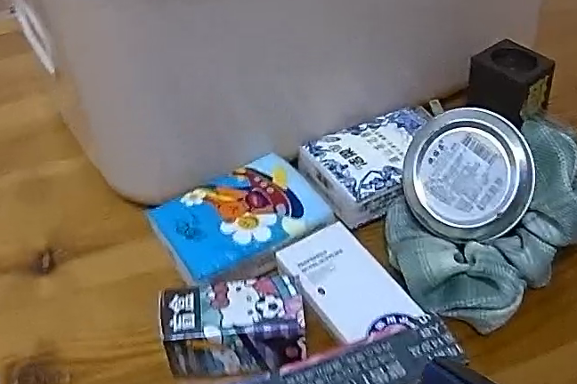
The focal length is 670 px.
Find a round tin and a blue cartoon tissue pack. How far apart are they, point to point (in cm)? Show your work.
Round tin: pixel (470, 172), depth ≈ 24.5 cm
Blue cartoon tissue pack: pixel (237, 214), depth ≈ 27.6 cm
Offset across the image ≈ 9.2 cm
Depth offset = 27.6 - 24.5 = 3.1 cm
Distance = √(offset across the image² + depth offset²) = √(9.2² + 3.1²) = 9.7 cm
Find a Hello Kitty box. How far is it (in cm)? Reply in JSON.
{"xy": [232, 321], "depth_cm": 23.2}
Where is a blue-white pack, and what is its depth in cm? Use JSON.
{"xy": [357, 161], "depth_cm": 29.0}
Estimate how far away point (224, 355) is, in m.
0.236
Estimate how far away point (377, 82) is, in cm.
30.6
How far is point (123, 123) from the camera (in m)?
0.274
